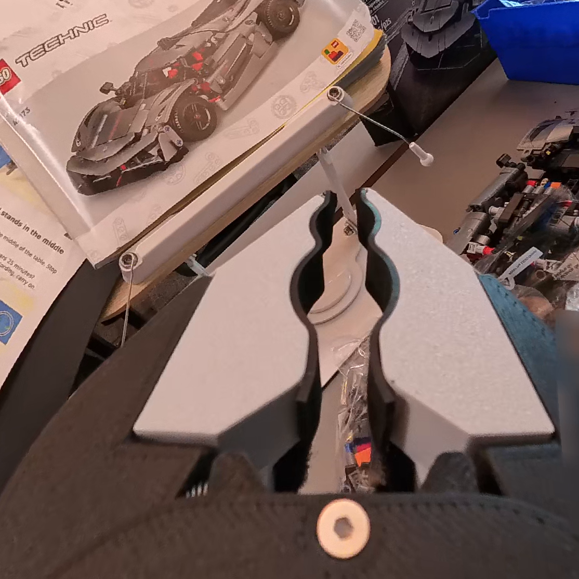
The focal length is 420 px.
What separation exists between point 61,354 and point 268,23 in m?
0.292

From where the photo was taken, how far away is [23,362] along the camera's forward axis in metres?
0.335

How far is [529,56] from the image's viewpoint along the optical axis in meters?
0.429

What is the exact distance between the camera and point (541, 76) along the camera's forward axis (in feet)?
1.448

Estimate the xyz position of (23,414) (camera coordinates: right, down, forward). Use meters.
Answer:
(-0.180, 0.082, 0.338)

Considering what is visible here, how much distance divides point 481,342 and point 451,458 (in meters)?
0.024

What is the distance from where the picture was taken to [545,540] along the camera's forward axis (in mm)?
48

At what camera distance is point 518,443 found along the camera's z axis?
6.1 centimetres

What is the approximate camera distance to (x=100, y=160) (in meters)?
0.312

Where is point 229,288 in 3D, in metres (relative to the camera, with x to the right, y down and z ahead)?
(-0.012, -0.001, 0.094)

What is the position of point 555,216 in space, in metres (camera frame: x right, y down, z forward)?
(0.187, -0.051, 0.262)

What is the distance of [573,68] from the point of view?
0.389 metres

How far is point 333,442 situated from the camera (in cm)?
33.1

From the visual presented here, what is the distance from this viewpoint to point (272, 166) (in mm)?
308
